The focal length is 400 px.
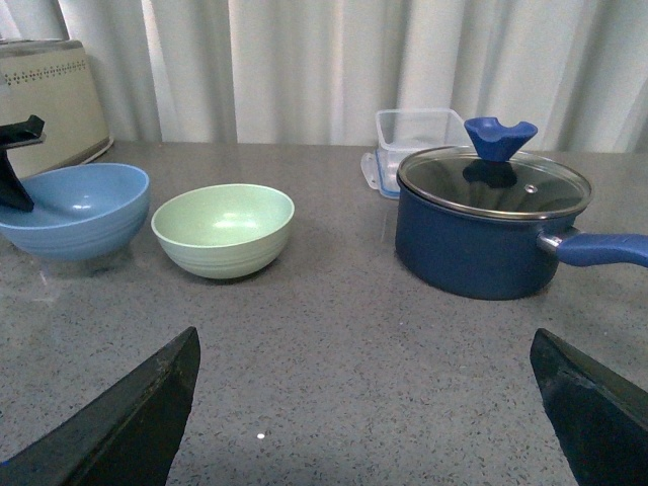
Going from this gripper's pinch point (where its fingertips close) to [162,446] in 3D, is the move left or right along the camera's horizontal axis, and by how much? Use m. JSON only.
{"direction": "left", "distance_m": 0.041}

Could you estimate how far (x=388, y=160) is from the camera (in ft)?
1.73

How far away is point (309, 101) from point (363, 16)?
17.2cm

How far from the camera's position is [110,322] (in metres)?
0.33

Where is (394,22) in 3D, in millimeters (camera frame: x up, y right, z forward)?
(369, 114, 656)

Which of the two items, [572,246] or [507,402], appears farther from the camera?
[572,246]

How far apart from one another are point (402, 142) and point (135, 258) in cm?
50.7

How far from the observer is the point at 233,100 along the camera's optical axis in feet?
2.46

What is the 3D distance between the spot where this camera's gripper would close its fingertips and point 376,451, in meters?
0.17

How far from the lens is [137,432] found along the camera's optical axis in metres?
0.07

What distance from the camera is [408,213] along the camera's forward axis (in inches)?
14.57

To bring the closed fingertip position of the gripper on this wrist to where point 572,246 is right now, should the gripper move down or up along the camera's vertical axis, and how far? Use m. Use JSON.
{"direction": "up", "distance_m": 0.023}

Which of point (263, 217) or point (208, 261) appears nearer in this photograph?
point (208, 261)

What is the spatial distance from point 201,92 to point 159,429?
751mm

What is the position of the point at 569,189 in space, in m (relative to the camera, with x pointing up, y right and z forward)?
(0.049, 0.208, 0.340)

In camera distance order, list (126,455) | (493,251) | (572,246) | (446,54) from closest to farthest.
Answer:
(126,455) → (572,246) → (493,251) → (446,54)

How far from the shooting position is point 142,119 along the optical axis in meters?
0.78

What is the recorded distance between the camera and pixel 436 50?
646 millimetres

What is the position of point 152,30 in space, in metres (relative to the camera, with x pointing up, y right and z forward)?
(0.362, -0.287, 0.665)

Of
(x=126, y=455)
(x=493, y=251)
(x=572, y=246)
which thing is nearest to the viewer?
(x=126, y=455)

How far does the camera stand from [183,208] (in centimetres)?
41.4

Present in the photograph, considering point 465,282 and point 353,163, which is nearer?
point 465,282

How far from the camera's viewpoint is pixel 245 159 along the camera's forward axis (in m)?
0.69

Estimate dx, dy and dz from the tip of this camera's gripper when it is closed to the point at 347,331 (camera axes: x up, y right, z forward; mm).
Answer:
(-44, 11, 221)

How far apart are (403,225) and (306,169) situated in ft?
0.97

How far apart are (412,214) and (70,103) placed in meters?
0.59

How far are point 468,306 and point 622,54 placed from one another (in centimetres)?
60.5
